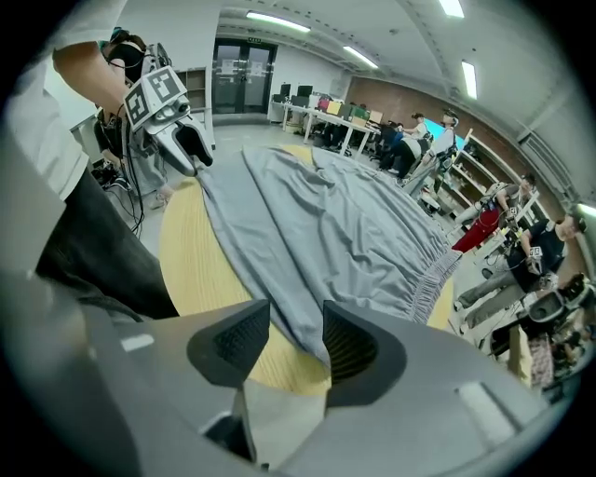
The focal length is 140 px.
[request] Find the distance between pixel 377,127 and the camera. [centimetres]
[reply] 356.4 cm
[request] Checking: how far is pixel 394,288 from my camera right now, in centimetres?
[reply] 15.1 cm
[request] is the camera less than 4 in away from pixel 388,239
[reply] no
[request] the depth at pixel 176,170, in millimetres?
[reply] 1446 mm
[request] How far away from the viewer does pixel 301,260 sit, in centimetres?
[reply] 15.9 cm
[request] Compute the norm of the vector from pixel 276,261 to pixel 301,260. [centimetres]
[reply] 2.9 cm
